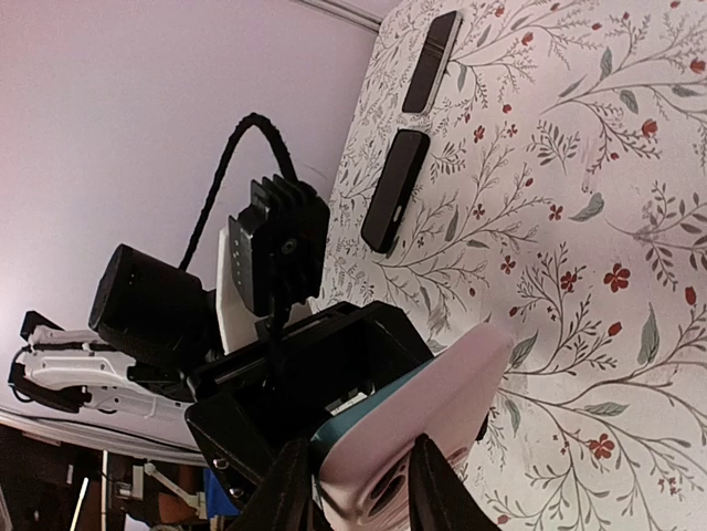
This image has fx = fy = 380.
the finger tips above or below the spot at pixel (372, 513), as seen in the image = above
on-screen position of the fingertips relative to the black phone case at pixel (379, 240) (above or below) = below
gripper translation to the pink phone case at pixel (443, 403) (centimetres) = 2.1 right, 1.8 up and 0.3 forward
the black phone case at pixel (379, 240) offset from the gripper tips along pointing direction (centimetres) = 35.1
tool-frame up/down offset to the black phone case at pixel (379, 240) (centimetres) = 7.7 down
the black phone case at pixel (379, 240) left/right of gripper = right
